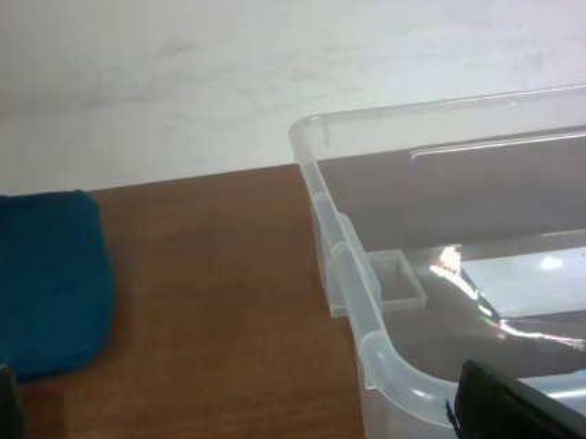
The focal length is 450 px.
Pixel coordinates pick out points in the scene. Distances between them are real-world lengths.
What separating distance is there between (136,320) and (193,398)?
102 mm

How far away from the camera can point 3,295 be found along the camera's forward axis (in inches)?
13.26

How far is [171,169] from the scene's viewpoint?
0.61m

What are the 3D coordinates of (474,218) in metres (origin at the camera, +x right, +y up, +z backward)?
(0.158, 0.001, -0.415)

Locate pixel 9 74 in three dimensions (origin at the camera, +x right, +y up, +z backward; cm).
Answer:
(-35.2, 18.1, -52.2)

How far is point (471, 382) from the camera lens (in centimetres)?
9.3

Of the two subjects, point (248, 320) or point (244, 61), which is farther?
point (244, 61)

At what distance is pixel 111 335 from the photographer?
352 millimetres

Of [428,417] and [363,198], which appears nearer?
[428,417]

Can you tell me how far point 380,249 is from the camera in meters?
0.42

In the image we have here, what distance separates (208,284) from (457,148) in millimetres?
241

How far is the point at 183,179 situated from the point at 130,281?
232 millimetres

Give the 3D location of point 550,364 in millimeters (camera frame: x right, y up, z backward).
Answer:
(165, -94, -307)

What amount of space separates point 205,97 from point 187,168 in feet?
0.33

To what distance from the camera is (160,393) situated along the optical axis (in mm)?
299

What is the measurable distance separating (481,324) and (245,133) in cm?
38.3

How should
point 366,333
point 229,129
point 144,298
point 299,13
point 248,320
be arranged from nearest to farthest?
point 366,333
point 248,320
point 144,298
point 299,13
point 229,129

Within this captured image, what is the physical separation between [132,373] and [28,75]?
1.366 feet

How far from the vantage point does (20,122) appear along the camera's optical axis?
0.55m

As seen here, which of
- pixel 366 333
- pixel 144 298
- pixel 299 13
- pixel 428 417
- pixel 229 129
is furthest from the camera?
pixel 229 129

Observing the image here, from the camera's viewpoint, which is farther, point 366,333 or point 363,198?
point 363,198

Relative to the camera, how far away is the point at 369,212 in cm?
40.0

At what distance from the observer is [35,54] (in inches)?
20.34
